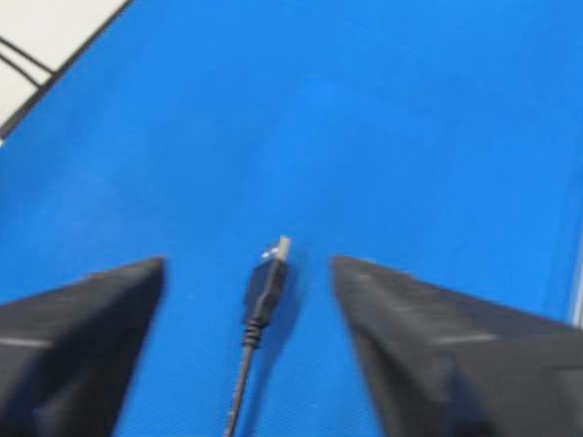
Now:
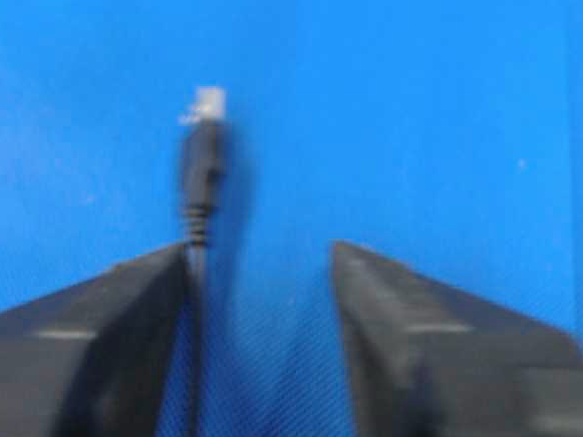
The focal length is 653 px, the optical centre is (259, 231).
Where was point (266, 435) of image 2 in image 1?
out of view
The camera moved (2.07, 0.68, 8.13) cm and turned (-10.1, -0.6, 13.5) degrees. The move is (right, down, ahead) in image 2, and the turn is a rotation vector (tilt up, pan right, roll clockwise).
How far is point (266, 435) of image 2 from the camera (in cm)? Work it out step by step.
Same point in image 1: out of view, so can't triangulate
Depth ≈ 16.3 cm
